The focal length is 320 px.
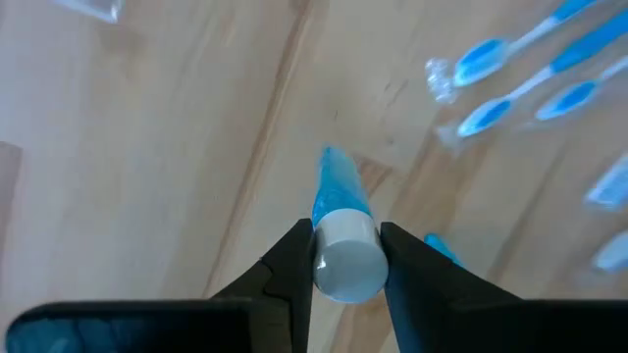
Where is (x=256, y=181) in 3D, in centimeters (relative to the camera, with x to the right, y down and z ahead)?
(-3.9, 0.1, 20.4)

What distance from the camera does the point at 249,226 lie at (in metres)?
0.211

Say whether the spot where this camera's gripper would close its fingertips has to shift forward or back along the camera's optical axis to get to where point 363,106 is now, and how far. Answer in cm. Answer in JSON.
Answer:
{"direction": "forward", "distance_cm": 8.4}

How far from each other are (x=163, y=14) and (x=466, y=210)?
0.726 ft

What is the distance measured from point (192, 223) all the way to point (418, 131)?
15.7 cm

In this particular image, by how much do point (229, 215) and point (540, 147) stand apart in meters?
0.203

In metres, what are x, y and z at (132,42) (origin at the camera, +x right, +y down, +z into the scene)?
(-0.107, -0.080, 0.184)

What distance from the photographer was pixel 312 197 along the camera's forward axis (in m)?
0.207

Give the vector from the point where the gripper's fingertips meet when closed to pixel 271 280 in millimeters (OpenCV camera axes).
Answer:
(-20, 2, -44)

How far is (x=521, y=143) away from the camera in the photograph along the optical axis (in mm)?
198

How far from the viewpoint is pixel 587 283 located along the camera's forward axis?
22.2 cm

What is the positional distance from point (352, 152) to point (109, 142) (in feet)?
0.500

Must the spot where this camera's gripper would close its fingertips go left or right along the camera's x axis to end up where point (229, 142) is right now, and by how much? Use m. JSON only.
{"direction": "left", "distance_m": 0.065}

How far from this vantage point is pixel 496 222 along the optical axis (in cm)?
21.1

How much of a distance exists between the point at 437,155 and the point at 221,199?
0.141 meters

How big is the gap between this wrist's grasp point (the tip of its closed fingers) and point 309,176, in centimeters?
9.7

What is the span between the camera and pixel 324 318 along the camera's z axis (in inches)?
8.99

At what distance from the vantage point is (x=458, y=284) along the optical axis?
0.210 ft

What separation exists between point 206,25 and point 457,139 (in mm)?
165

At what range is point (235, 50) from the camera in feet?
0.608

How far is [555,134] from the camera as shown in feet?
0.644

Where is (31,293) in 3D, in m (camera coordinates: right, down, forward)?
(-0.200, 0.080, 0.221)
